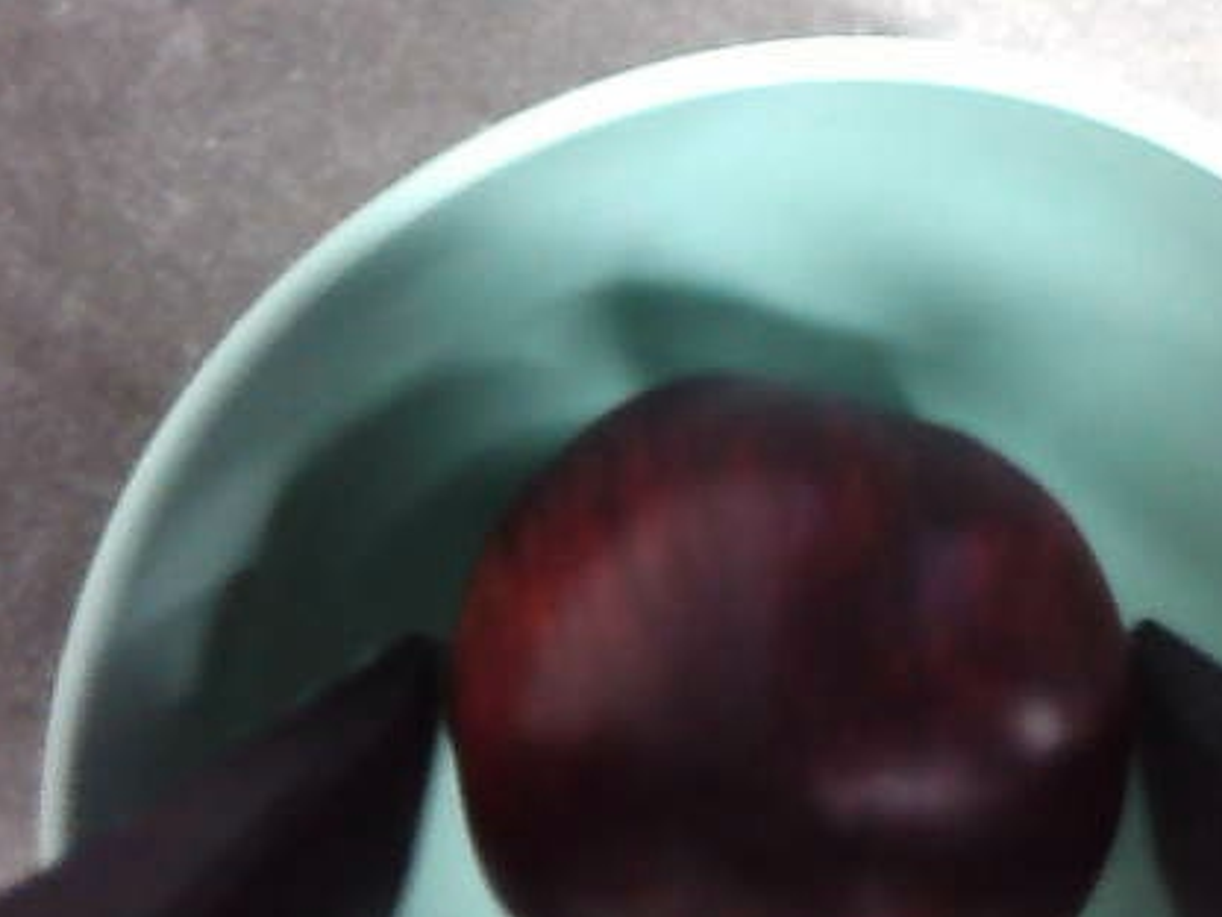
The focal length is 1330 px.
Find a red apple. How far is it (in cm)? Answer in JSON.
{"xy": [788, 698], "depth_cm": 9.7}
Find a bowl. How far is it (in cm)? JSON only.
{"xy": [1006, 248], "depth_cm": 12.7}
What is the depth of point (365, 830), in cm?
10.3
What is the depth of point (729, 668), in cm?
9.8
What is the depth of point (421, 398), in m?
0.127
